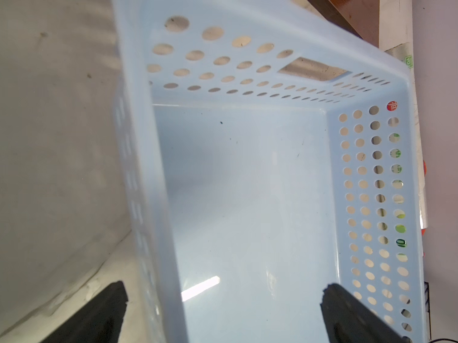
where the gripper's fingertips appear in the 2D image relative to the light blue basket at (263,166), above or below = below
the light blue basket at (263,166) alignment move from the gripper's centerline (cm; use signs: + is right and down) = (+3.2, -1.5)
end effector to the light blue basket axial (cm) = 10.8
